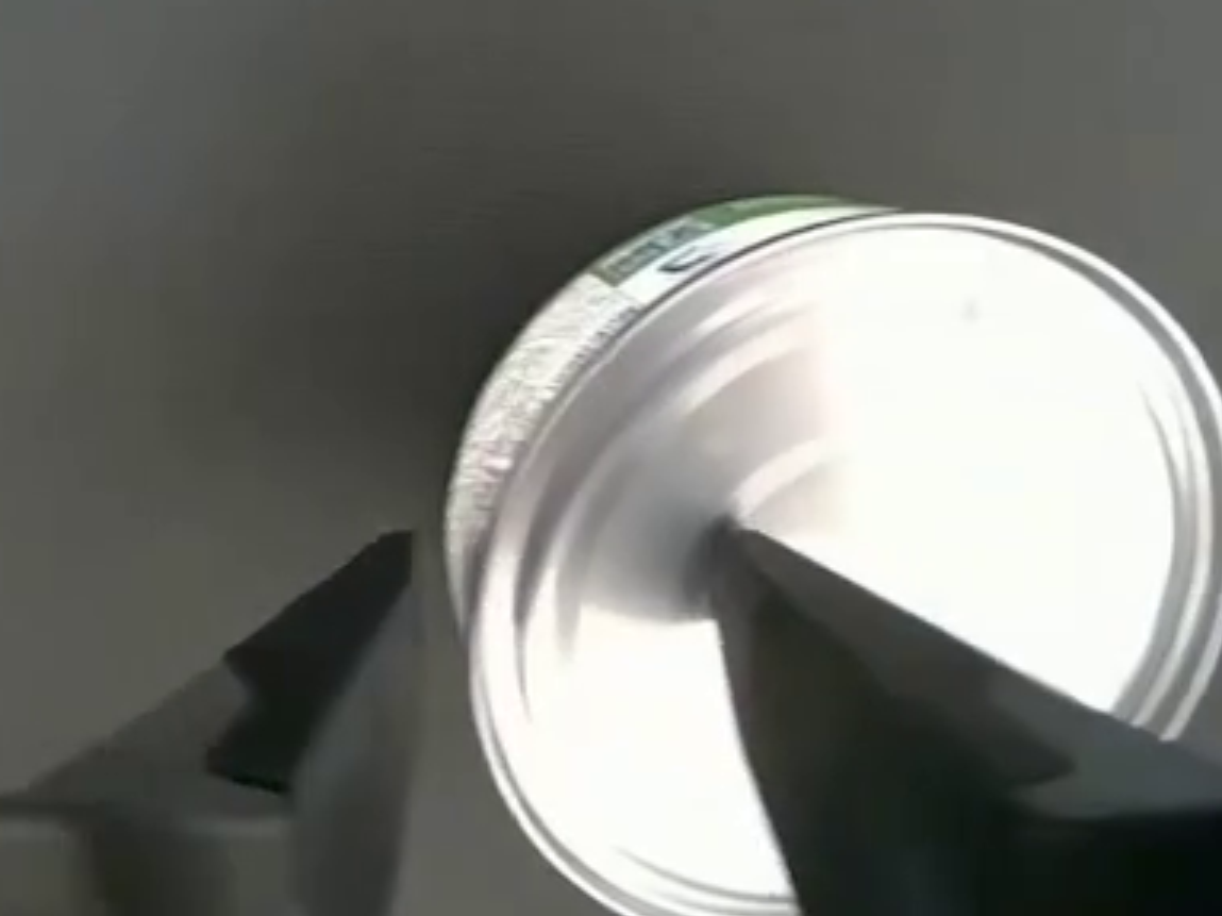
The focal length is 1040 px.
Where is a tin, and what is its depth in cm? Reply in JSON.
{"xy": [891, 384], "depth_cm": 9.6}
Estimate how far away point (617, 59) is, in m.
0.119
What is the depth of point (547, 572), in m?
0.099
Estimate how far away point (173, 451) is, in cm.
12.5
